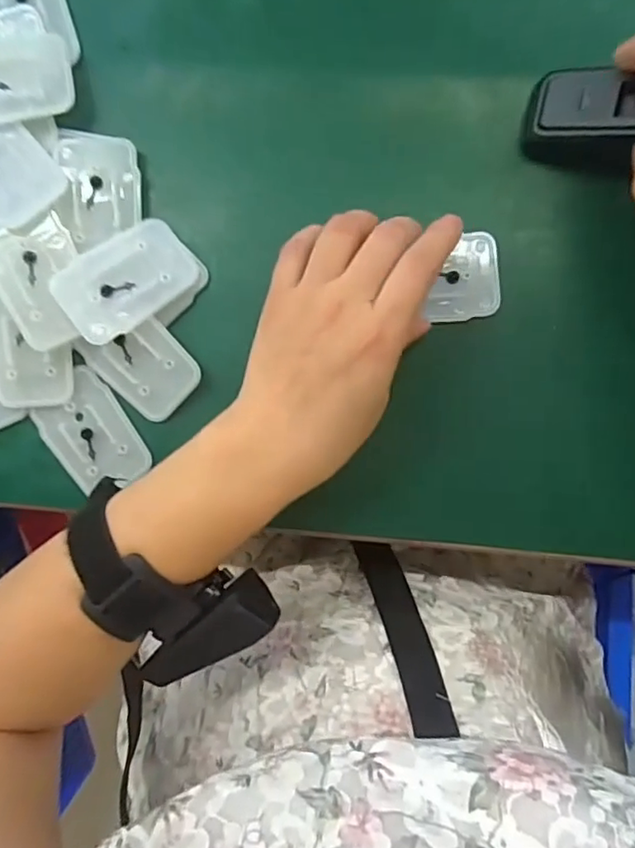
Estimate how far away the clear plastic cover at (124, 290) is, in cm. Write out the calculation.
Endpoints: (68, 319), (181, 241)
True span ≈ 7.1 cm
Span in pixels = √((181 - 68)² + (319 - 241)²) = 137 px
Focal length ≈ 580 px
Distance from the camera = focal length · true span / span in pixels = 580 · 7.1 / 137 = 30.1 cm
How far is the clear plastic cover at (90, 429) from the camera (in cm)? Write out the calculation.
Endpoints: (75, 368), (150, 468)
True span ≈ 6.8 cm
Span in pixels = √((150 - 75)² + (468 - 368)²) = 125 px
Distance from the camera = focal length · true span / span in pixels = 580 · 6.8 / 125 = 31.6 cm
